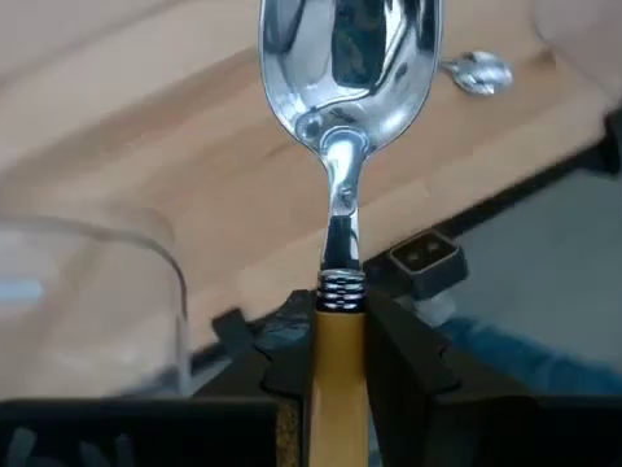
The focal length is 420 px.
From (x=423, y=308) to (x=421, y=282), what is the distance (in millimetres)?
30

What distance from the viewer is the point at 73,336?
0.306 metres

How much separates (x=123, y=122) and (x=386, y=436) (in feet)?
0.886

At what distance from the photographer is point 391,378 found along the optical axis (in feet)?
0.235

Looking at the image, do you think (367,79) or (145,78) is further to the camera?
(145,78)

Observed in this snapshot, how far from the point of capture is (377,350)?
3.12 inches

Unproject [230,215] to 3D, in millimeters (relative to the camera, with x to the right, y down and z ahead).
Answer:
(-61, -13, 314)

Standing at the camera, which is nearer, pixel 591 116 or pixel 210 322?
pixel 210 322

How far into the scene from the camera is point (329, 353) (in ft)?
0.298

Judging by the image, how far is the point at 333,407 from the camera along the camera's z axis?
90 mm

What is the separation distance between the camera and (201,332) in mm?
333

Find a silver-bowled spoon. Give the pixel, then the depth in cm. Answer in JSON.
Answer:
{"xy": [350, 78], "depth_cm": 9.8}

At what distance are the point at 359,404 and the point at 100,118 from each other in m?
0.263

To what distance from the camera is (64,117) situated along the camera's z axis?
0.267m

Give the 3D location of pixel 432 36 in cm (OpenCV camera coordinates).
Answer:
(2.7, -4.4, 9.5)

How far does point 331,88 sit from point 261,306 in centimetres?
26.4

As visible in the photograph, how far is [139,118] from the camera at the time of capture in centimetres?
27.9

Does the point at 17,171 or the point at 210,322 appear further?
the point at 210,322
